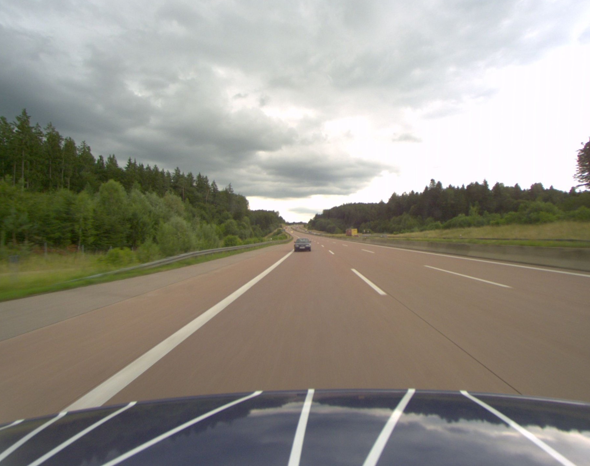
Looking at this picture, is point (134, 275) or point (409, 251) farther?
point (409, 251)

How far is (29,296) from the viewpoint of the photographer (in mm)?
9574

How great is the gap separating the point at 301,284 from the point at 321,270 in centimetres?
410

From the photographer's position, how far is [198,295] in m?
8.92

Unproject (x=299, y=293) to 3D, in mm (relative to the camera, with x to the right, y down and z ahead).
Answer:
(165, 1786, 8783)

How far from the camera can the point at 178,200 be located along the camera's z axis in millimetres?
67886

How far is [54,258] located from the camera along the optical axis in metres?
32.7

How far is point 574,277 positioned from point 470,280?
3.68 metres

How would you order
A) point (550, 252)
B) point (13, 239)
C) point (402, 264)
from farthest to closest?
point (13, 239) > point (402, 264) > point (550, 252)

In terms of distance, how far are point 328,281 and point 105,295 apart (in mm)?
7276

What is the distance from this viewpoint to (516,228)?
5028 cm

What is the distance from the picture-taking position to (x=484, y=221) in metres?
63.9

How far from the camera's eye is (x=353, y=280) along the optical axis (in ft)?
35.3

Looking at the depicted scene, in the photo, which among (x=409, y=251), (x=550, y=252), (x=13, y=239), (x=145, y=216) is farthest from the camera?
(x=145, y=216)

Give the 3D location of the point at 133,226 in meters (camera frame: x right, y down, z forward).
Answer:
(-26.94, -1.02, 51.81)

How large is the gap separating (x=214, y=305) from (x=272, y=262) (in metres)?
12.0

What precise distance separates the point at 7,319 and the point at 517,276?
49.8 feet

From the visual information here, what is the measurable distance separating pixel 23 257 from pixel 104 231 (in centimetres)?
1363

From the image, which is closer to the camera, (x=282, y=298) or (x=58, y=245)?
(x=282, y=298)

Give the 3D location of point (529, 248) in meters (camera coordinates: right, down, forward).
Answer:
(11.11, 0.76, 13.36)

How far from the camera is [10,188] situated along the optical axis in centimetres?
4706

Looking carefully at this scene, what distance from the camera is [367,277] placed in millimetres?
11582

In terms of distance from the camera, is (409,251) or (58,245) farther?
(58,245)
